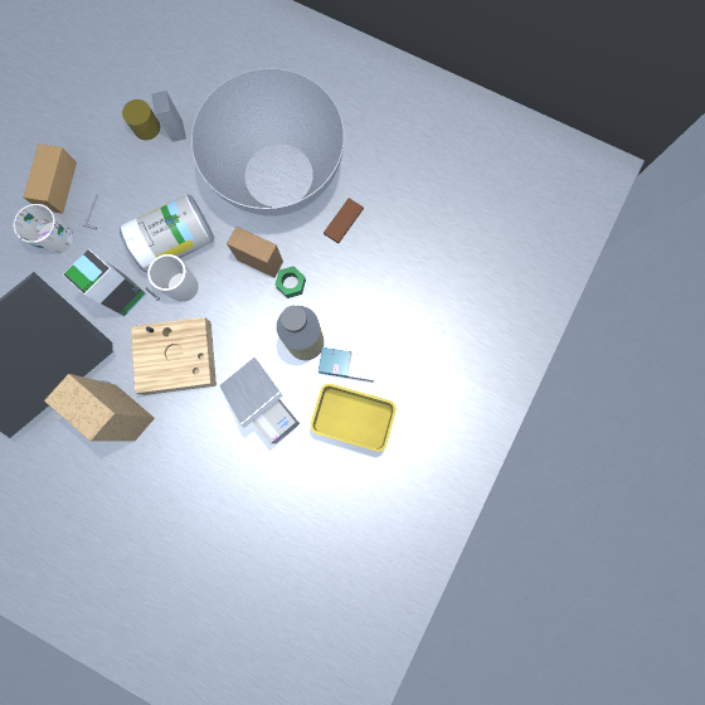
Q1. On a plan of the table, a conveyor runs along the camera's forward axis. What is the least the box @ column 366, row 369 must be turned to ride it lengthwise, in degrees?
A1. around 79 degrees

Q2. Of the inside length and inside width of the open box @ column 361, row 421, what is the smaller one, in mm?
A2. around 62 millimeters

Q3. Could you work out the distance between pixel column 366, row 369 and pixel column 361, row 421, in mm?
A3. around 73 millimeters

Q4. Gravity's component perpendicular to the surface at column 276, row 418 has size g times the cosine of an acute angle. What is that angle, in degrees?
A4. around 0 degrees

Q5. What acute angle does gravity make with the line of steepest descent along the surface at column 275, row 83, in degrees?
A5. around 14 degrees

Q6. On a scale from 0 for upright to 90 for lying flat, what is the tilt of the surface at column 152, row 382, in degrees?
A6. around 90 degrees

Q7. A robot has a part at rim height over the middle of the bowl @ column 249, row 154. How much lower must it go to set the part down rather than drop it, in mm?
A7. around 103 millimeters

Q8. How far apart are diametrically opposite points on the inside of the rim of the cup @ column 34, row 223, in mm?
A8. around 53 millimeters

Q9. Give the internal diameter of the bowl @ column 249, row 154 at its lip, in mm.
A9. around 201 millimeters

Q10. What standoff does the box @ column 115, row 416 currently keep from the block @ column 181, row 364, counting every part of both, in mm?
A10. around 14 millimeters

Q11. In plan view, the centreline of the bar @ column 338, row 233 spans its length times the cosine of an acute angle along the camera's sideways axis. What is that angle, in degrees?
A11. around 56 degrees

